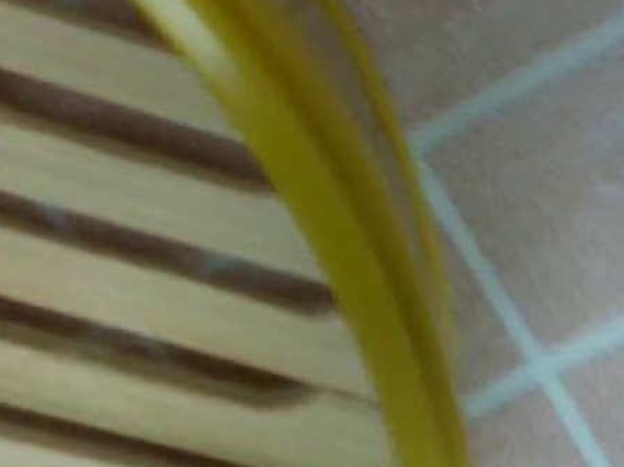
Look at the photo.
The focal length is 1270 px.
Q1. Need depth of the spot at (544, 276) from the camera. [cm]
A1. 17.7 cm

Q2. Tell me the distance from the camera to the spot at (396, 398). [cm]
A2. 12.2 cm

Q3. Distance of the spot at (375, 289) from the lens (cm)?
A3. 11.7 cm

Q4. distance from the spot at (544, 276) to the spot at (521, 204) (cm)?
A4. 1.1 cm

Q5. How far does the spot at (521, 204) lie from the point of view of this shot (cm)?
A5. 17.3 cm

